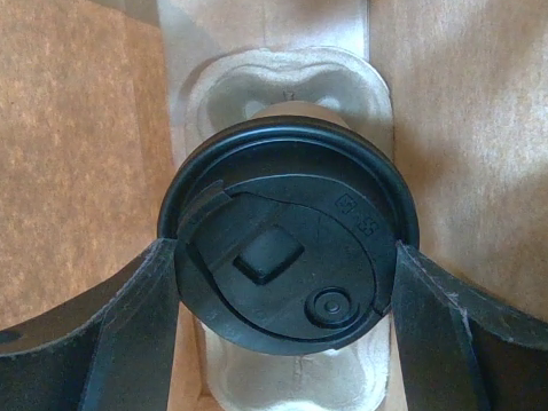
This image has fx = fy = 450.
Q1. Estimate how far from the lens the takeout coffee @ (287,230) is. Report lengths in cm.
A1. 13.2 cm from the camera.

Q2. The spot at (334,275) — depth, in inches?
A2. Roughly 5.4 in from the viewpoint.

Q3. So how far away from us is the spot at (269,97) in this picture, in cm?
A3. 21.0 cm.

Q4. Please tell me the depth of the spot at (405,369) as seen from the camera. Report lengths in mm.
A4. Depth: 128 mm.

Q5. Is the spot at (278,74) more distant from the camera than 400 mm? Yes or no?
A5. No.

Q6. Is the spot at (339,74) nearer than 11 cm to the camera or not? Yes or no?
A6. No.

